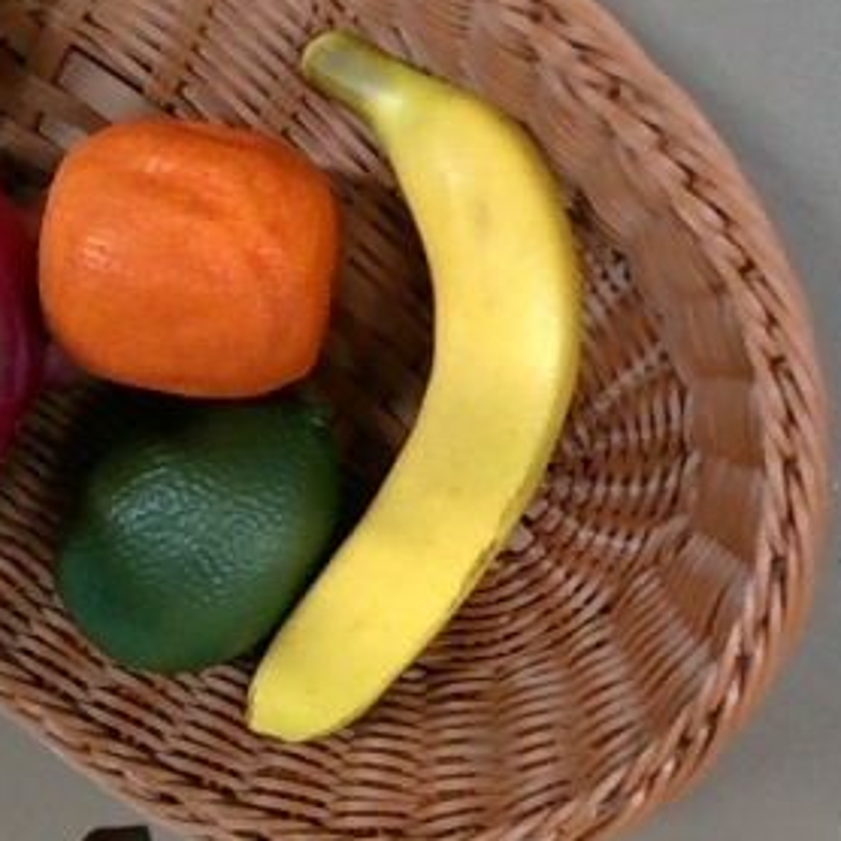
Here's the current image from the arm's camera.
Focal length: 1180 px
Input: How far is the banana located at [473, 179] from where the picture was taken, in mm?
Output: The banana located at [473, 179] sits 285 mm from the camera.
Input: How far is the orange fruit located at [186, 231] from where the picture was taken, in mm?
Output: The orange fruit located at [186, 231] sits 268 mm from the camera.
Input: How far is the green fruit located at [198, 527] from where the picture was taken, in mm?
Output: The green fruit located at [198, 527] sits 294 mm from the camera.
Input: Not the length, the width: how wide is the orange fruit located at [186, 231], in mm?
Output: The estimated width of the orange fruit located at [186, 231] is 67 mm.
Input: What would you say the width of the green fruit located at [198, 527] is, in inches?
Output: Width-wise, the green fruit located at [198, 527] comes in at 2.4 in.
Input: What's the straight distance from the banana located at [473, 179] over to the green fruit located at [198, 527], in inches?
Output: The distance separating the banana located at [473, 179] and the green fruit located at [198, 527] is roughly 4.4 in.
